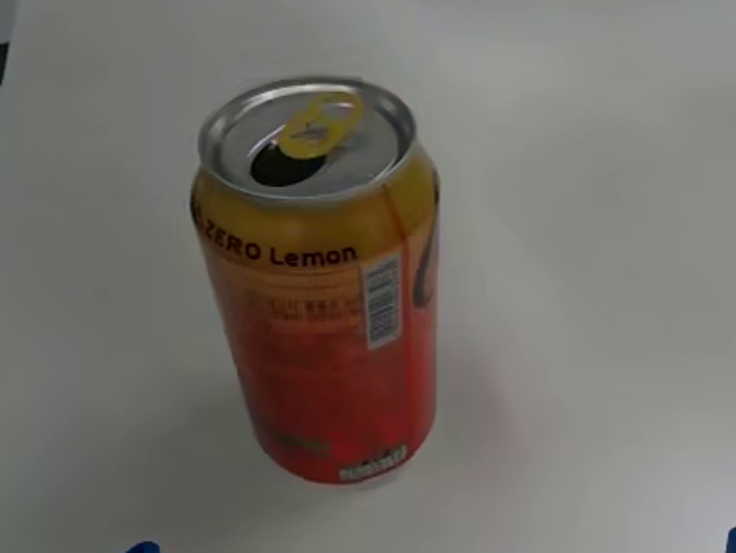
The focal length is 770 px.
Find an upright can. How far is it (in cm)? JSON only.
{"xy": [320, 283], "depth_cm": 18.8}
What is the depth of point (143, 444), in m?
0.269
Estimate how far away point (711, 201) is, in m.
0.380
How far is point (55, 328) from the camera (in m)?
0.306
